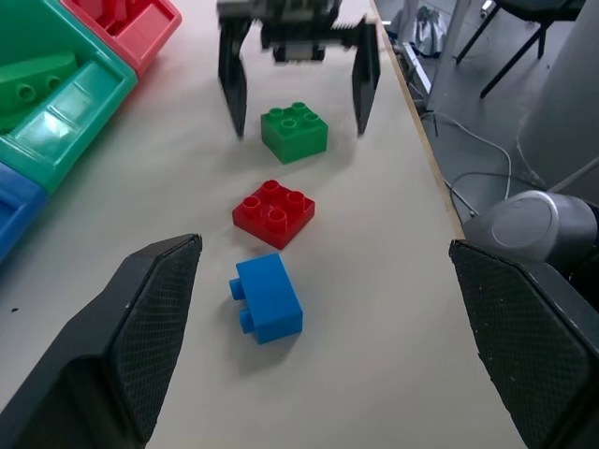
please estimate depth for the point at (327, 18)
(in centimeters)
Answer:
About 22.8 cm.
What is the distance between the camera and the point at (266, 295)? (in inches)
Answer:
It's 6.0 in away.
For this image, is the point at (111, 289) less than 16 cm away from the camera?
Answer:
Yes
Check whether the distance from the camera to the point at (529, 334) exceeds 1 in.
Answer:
Yes
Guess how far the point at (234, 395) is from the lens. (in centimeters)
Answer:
That's 13.9 cm.
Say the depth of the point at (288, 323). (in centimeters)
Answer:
Estimated at 15.0 cm.
